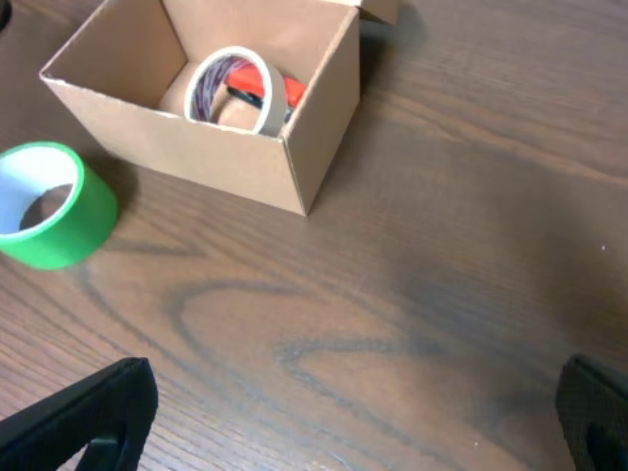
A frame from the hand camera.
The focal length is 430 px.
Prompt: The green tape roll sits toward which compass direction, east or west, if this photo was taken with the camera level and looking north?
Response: west

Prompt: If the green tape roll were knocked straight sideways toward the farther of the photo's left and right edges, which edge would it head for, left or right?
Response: right

